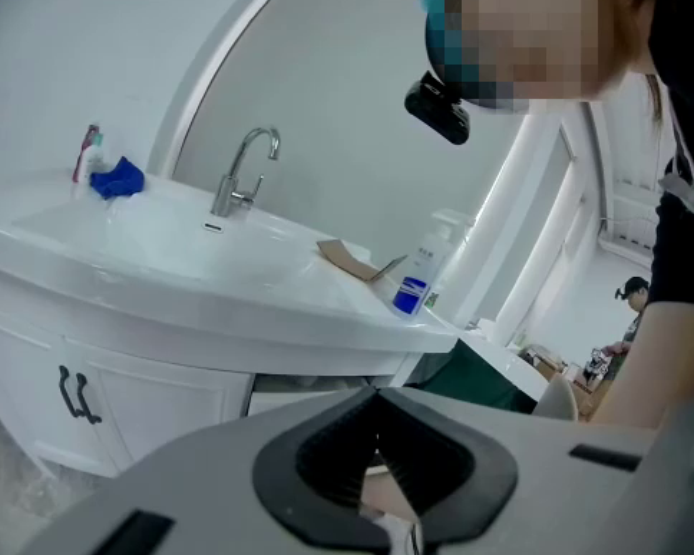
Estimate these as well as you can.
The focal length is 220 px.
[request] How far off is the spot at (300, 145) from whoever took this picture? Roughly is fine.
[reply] 75 cm
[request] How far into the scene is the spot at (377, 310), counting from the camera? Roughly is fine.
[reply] 43 cm
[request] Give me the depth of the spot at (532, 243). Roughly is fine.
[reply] 164 cm
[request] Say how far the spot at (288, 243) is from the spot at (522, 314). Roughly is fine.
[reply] 237 cm
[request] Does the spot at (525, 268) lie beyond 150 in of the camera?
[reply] no
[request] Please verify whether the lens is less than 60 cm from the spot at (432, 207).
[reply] no
